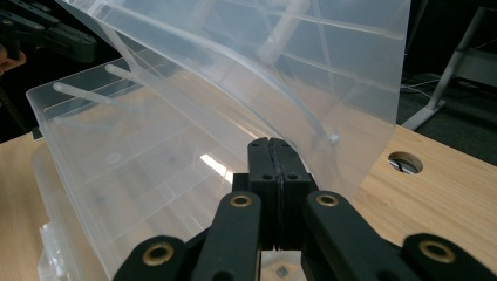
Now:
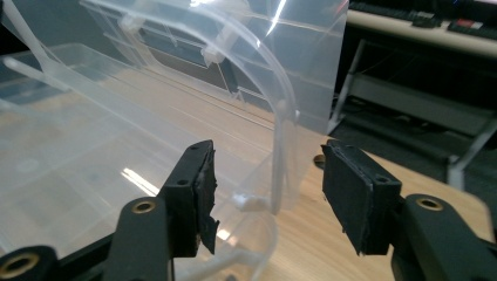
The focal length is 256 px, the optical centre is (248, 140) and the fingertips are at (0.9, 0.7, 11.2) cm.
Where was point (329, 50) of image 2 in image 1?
[388, 52]
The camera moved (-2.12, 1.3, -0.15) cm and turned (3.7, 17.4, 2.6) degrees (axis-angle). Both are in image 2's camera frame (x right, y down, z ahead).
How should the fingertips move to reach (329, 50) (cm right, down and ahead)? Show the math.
In image 1: (388, 52)
Lens distortion: small
Corrected for the turn = (388, 52) rotated by (-3.7, -17.4, -2.6) degrees = (294, 74)
Shift in x = 294 - 329 = -35 px
Pixels from centre = 294 - 248 = 46 px
Depth = (focal length * move right - pixels from centre * move ahead) / shift = (256 * (-2.12) - 46 * (-0.15)) / (-35) = (-542.72 - (-6.9)) / (-35) = -535.82 / (-35) = 15.3 cm
Right of the camera = (x - centre x) * depth / focal length = (329 - 248) * 15.3 / 256 = 4.8 cm
Down from the camera = (y - centre y) * depth / focal length = (50 - 140) * 15.3 / 256 = -5.4 cm
Offset = (right, down, depth) - fingertips = (4.8, -5.4, 15.3) - (0.9, 0.7, 11.2) = (3.9, -6.1, 4.1) cm
Would the fingertips close on that exact spot? no
